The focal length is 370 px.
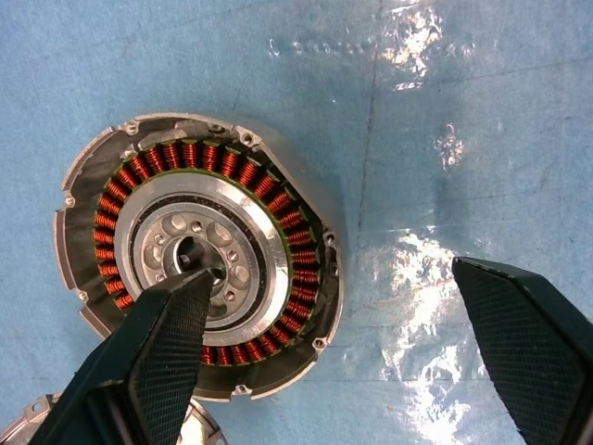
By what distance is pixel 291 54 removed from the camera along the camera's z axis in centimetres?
11.3

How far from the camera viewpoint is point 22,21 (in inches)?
5.16

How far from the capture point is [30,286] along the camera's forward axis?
0.17 m

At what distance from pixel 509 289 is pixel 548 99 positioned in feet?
0.20

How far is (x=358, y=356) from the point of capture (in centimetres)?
14.3

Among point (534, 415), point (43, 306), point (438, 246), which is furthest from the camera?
point (43, 306)

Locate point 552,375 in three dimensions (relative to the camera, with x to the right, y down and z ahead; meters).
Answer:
(0.045, 0.027, 0.064)

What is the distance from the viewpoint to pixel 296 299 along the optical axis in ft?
0.37

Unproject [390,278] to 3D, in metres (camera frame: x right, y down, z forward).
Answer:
(0.033, 0.019, 0.130)

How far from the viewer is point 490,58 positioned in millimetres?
102

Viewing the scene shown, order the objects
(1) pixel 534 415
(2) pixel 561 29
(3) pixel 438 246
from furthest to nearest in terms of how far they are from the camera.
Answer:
(3) pixel 438 246
(2) pixel 561 29
(1) pixel 534 415

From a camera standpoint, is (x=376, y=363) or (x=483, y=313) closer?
(x=483, y=313)

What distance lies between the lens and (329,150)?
12.0 cm

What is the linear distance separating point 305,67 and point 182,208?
57 millimetres

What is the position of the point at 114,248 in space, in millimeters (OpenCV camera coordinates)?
(-60, 8, 119)

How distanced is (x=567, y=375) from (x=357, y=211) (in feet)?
0.25

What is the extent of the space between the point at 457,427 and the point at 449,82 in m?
0.13

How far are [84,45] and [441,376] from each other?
0.18 m

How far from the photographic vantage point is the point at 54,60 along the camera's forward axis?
0.13 m

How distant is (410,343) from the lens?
13.7 centimetres

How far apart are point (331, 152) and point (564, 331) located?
8.0 cm

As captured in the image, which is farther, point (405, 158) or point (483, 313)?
point (405, 158)
